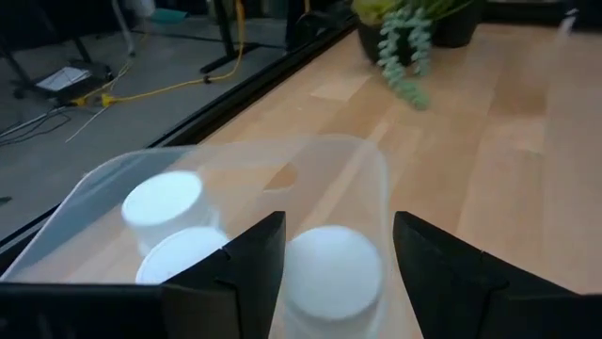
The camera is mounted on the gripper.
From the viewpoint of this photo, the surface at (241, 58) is 2.9 metres away.
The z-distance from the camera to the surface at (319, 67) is 0.4 metres.
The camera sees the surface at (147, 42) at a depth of 3.5 metres.
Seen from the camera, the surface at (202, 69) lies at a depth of 2.7 metres.
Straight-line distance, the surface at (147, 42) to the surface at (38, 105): 1.5 metres.
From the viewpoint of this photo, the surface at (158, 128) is 2.0 metres away.
